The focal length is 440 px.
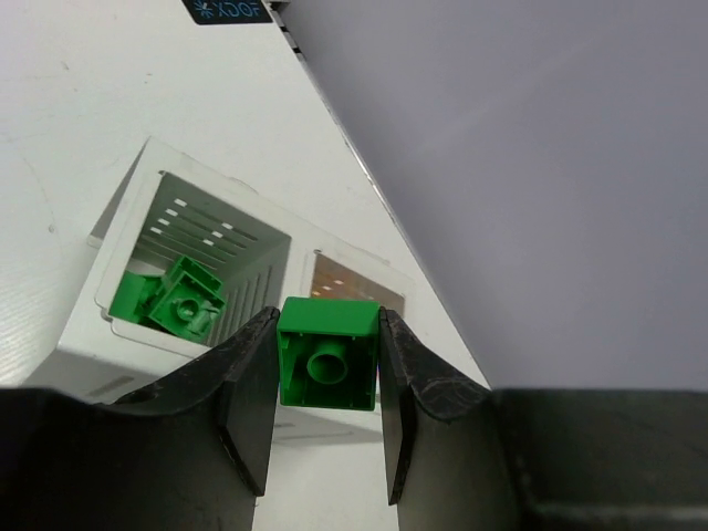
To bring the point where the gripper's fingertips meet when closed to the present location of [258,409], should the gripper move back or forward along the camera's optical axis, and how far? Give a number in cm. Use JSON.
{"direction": "back", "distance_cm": 4.5}

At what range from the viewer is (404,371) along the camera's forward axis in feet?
0.296

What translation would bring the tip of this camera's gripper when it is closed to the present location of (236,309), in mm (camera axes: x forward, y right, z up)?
(119, -62, -8)

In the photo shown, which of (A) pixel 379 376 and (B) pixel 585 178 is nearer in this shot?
(A) pixel 379 376

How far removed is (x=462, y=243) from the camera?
0.544 m

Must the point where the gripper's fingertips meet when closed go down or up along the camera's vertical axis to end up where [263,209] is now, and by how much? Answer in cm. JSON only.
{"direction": "up", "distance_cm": 4.9}

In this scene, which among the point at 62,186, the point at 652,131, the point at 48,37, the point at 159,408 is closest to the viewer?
the point at 159,408

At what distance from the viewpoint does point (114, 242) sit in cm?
17.9

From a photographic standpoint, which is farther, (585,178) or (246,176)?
(585,178)

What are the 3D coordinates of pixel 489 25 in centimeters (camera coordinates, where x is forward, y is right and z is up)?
(42.9, 14.3, 24.3)

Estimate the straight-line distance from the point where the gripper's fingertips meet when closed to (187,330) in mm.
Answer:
127

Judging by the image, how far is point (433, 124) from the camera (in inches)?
19.80

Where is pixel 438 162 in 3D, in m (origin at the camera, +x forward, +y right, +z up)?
(0.518, 0.111, 0.128)

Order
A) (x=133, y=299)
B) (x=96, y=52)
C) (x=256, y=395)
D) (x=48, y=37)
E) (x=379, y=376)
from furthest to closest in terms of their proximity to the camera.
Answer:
1. (x=96, y=52)
2. (x=48, y=37)
3. (x=133, y=299)
4. (x=379, y=376)
5. (x=256, y=395)

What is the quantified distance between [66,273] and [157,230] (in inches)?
3.18

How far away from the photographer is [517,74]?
0.433 meters

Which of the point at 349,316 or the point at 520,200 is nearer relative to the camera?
the point at 349,316

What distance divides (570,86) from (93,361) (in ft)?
1.478

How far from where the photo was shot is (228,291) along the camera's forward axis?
0.951 feet

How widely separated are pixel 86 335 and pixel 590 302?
0.495 metres

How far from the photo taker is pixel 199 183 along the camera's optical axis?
0.704 feet

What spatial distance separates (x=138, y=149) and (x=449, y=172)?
1.106 feet

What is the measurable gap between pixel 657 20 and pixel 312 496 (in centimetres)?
48.4

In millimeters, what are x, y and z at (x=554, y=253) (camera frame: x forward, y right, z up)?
(486, 235, 18)

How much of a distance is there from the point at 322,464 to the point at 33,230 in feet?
0.897

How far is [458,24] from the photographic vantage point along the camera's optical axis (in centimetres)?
44.5

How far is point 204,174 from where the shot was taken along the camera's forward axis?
0.219 meters
